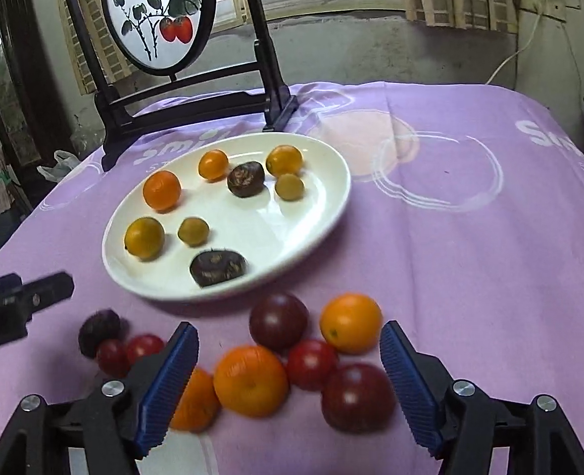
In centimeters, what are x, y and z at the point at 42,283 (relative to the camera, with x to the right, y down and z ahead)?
(-14.8, 2.6, 14.0)

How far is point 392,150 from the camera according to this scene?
13.10 inches

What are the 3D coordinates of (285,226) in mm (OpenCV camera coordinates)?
(-6, -10, 282)

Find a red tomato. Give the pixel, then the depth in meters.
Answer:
(311, 365), 0.163 meters

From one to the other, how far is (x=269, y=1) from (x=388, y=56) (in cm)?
45.4

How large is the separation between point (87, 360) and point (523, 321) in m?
0.345

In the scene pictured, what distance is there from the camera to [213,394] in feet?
0.537

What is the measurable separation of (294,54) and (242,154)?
773 millimetres

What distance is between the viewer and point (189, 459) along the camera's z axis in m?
0.150

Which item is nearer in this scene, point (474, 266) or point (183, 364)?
point (183, 364)

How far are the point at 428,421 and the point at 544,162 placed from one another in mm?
355

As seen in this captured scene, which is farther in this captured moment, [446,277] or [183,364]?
[446,277]

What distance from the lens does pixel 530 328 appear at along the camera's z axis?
0.522 ft

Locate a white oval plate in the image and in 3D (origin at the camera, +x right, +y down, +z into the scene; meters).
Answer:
[318, 204], at (0.025, -0.031, 0.291)

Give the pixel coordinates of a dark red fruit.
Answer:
(356, 397)

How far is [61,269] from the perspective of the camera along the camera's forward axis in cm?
31.2

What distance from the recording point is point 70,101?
1222 millimetres

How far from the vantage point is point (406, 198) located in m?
0.274

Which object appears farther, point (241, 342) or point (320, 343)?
point (241, 342)

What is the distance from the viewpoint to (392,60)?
2.895ft
